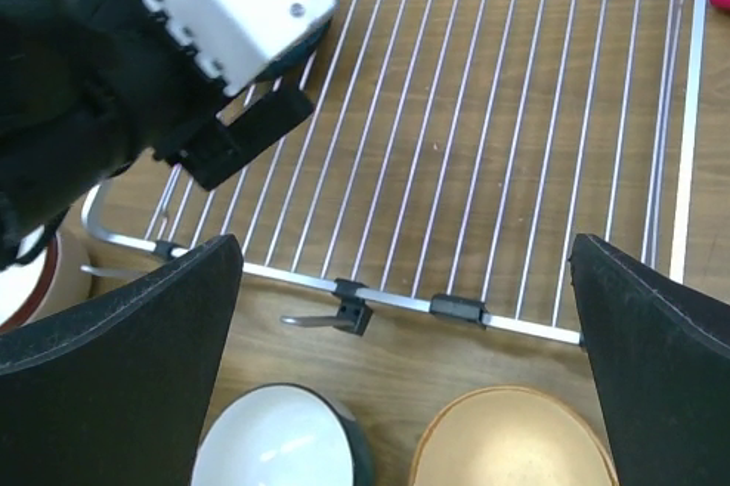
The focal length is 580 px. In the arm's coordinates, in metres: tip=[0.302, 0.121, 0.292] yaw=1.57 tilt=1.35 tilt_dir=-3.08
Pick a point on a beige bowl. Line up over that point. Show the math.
Beige bowl: pixel (506, 457)
Where the gripper would land: (537, 382)
Gap right in the picture ≈ -0.022 m
Gap up in the picture ≈ -0.045 m
Picture right, in the arm's axes = (cos(yaw), sin(yaw)) = (cos(1.57), sin(1.57)) = (0.001, 1.000)
Picture up, in the arm's axes = (-sin(yaw), cos(yaw)) = (-1.000, 0.001)
Move = gap right × picture right + gap up × picture up = -0.022 × (0.001, 1.000) + (-0.045) × (-1.000, 0.001) = (0.045, -0.022) m
Target = tip + move = (0.302, 0.121) + (0.045, -0.022) = (0.347, 0.099) m
Length of the move = √(0.045² + (-0.022)²) = 0.050 m
Lined up before moving (within 0.02 m)? 0.050 ≥ 0.02, so no
